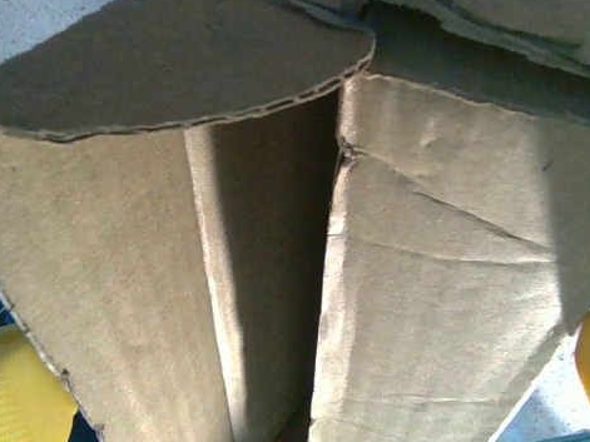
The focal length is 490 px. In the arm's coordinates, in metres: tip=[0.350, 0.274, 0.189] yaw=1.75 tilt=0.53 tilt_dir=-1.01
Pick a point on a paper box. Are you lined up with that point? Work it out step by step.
Paper box: at (424, 227)
Where the gripper would land: (520, 20)
Error right in the image ≈ 0.011 m (measured parallel to the ground, though from here the point appears left of the landing spot)
Error up in the image ≈ 0.022 m (measured parallel to the ground, though from here the point appears below the landing spot)
Image right, in the arm's axes = (cos(yaw), sin(yaw)) = (cos(1.75), sin(1.75)) = (-0.178, 0.984)
Image up, in the arm's axes = (-sin(yaw), cos(yaw)) = (-0.984, -0.178)
Move = error right × image right + error up × image up = 0.011 × (-0.178, 0.984) + 0.022 × (-0.984, -0.178) = (-0.024, 0.007) m
New position = tip + move = (0.350, 0.274) + (-0.024, 0.007) = (0.326, 0.281) m
Length of the move = √((-0.024)² + 0.007²) = 0.025 m
Lined up (within 0.02 m)? 0.025 ≥ 0.02, so no
